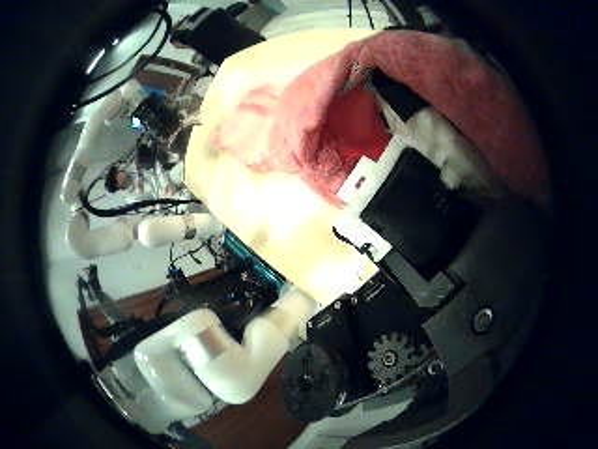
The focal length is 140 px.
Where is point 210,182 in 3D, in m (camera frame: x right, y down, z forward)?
(-0.335, -0.152, 0.497)

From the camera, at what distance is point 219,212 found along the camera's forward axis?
18.88 inches

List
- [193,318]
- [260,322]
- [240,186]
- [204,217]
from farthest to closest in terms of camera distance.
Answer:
[204,217]
[240,186]
[260,322]
[193,318]

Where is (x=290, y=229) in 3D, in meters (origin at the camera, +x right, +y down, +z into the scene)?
(-0.010, 0.020, 0.333)

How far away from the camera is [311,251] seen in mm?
312

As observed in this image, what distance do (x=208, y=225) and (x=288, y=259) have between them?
0.360m

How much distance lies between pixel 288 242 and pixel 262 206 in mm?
119

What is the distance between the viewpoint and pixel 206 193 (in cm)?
52.0

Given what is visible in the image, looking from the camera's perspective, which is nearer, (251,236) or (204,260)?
(251,236)

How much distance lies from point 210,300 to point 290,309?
24.1 cm

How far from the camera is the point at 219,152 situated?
1.478ft

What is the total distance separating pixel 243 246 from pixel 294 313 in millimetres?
312

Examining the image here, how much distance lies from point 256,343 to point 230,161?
0.490 metres

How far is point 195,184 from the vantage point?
573mm

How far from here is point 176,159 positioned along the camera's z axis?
322 mm

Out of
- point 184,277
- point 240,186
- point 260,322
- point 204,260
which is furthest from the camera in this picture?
point 204,260

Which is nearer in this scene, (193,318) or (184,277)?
(193,318)

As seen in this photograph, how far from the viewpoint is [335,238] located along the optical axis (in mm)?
281

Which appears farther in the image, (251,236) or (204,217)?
(204,217)

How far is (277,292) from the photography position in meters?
0.432

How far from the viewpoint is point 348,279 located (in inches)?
10.81

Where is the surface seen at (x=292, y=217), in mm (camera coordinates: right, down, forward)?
(-5, -7, 327)

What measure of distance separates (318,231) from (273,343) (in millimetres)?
237
